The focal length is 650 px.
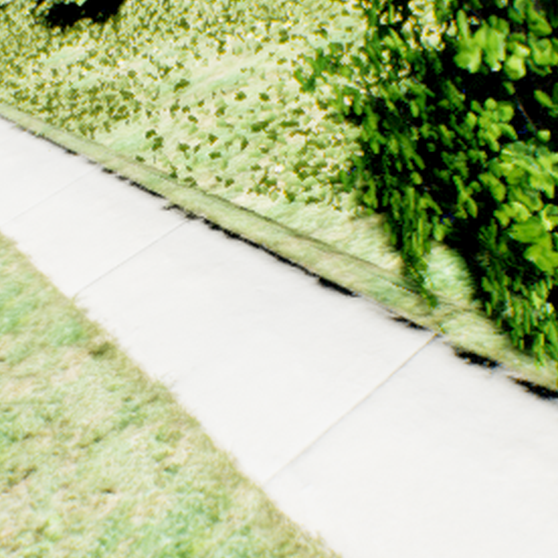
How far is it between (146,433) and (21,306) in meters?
1.83

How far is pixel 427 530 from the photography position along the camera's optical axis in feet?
8.88

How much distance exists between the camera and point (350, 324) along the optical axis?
12.0 ft

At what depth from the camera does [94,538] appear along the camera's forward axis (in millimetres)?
2946

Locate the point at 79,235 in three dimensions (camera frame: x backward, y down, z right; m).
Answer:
(-5.21, -0.36, -1.69)

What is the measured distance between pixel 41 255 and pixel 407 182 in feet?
10.2

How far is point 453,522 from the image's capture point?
8.89 feet

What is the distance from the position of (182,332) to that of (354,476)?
1437 mm

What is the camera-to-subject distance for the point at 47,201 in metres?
5.90

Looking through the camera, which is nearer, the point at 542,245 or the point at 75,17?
the point at 542,245

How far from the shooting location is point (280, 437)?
3.18m

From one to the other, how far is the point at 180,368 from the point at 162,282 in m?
0.89

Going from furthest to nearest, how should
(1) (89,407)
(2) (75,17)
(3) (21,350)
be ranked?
(2) (75,17) > (3) (21,350) > (1) (89,407)

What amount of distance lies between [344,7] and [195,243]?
4.74 m

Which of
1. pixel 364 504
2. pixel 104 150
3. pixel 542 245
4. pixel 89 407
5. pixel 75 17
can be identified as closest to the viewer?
pixel 542 245

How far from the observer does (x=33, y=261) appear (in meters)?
5.07

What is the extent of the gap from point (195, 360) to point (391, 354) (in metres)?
1.07

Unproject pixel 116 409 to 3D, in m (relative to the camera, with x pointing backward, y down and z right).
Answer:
(-3.55, 0.73, -0.93)

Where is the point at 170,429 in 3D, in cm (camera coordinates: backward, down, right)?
(-335, 78, -58)

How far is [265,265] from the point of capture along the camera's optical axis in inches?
168

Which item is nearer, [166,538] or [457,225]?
[166,538]

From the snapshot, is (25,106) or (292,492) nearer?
(292,492)

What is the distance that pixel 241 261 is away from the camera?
14.3 ft
